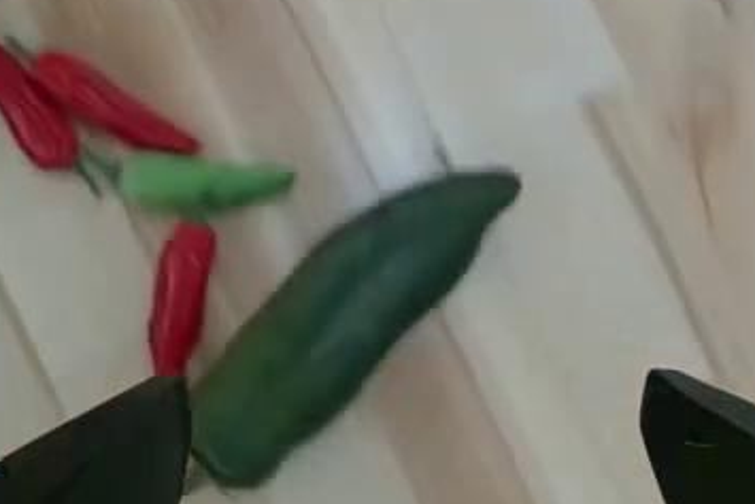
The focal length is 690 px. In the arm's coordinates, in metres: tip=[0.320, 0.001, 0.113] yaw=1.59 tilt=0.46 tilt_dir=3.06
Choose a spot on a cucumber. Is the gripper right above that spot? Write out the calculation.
Cucumber: at (345, 322)
Where the gripper would land: (375, 382)
Offset right in the image: about -0.010 m
Offset up in the image: about 0.018 m
Image right, in the arm's axes = (cos(yaw), sin(yaw)) = (cos(1.59), sin(1.59)) = (-0.019, 1.000)
Image up, in the arm's axes = (-sin(yaw), cos(yaw)) = (-1.000, -0.019)
Move = offset right * image right + offset up * image up = -0.010 * (-0.019, 1.000) + 0.018 * (-1.000, -0.019) = (-0.018, -0.010) m
Goal = tip + move = (0.320, 0.001) + (-0.018, -0.010) = (0.302, -0.009) m
Distance to move = sqrt((-0.018)^2 + (-0.010)^2) = 0.021 m
Lined up (within 0.02 m)? 0.021 >= 0.02, so no
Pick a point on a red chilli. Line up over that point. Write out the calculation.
Red chilli: at (177, 294)
Where the gripper would land: (375, 382)
Offset right in the image: about -0.060 m
Offset up in the image: about 0.027 m
Image right, in the arm's axes = (cos(yaw), sin(yaw)) = (cos(1.59), sin(1.59)) = (-0.019, 1.000)
Image up, in the arm's axes = (-sin(yaw), cos(yaw)) = (-1.000, -0.019)
Move = offset right * image right + offset up * image up = -0.060 * (-0.019, 1.000) + 0.027 * (-1.000, -0.019) = (-0.026, -0.061) m
Goal = tip + move = (0.320, 0.001) + (-0.026, -0.061) = (0.294, -0.060) m
Distance to move = sqrt((-0.026)^2 + (-0.061)^2) = 0.066 m
Lined up to begin with (within 0.02 m)? 0.066 >= 0.02, so no
